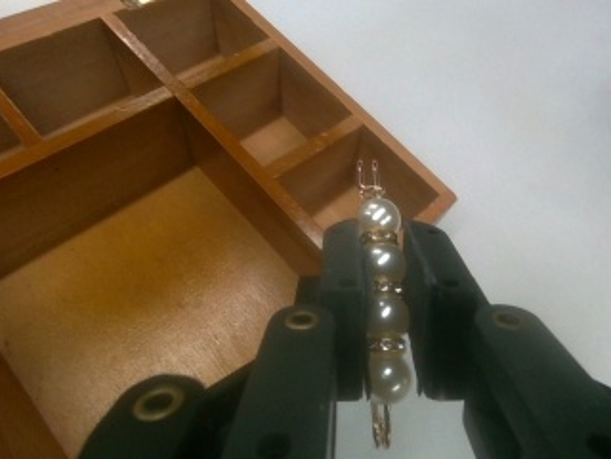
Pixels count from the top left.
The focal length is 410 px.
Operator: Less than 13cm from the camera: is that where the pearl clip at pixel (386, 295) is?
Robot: yes
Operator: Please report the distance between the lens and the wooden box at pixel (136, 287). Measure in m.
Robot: about 0.205m
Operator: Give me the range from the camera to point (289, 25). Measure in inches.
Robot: about 11.9in
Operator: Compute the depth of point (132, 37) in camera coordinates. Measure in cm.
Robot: about 21.0cm
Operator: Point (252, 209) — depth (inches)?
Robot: about 8.2in
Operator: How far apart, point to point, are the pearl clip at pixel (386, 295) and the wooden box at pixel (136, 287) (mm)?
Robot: about 153mm
